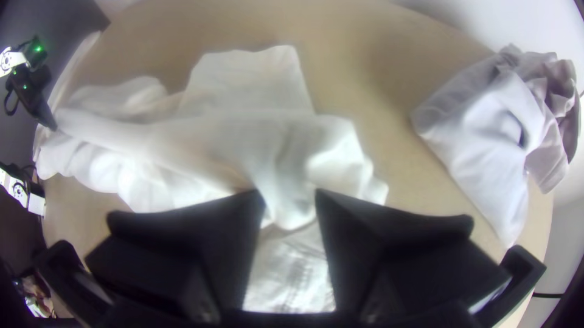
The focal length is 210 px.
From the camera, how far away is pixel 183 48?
0.263 m

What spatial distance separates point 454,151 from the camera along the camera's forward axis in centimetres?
11.6

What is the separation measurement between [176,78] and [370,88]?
0.239 m

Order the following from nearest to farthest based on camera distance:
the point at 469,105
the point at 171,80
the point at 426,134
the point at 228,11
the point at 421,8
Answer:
1. the point at 469,105
2. the point at 426,134
3. the point at 171,80
4. the point at 228,11
5. the point at 421,8

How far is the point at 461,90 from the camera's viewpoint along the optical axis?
0.542 ft

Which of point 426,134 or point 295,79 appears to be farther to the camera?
point 295,79

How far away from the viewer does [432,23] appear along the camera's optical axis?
230 mm

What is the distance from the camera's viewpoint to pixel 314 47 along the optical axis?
22.5 cm

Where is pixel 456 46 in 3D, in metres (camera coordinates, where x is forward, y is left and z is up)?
(0.209, -0.236, 0.134)

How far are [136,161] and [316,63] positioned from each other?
211 millimetres

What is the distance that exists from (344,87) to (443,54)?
160mm

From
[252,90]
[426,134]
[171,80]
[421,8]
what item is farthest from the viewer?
[421,8]

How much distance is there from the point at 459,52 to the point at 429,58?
0.226ft

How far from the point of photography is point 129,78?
26.3cm

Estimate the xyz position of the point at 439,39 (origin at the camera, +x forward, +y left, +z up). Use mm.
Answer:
(216, -207, 141)

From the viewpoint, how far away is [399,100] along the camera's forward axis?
0.610 feet

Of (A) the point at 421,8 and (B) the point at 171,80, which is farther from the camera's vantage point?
(A) the point at 421,8

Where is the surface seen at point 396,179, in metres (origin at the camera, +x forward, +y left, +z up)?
(0.158, -0.088, -0.034)

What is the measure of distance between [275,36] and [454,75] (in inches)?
9.06

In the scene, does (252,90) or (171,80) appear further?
(171,80)

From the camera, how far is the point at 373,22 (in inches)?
9.29

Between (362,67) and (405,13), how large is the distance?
0.154 metres

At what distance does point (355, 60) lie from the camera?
0.693 ft
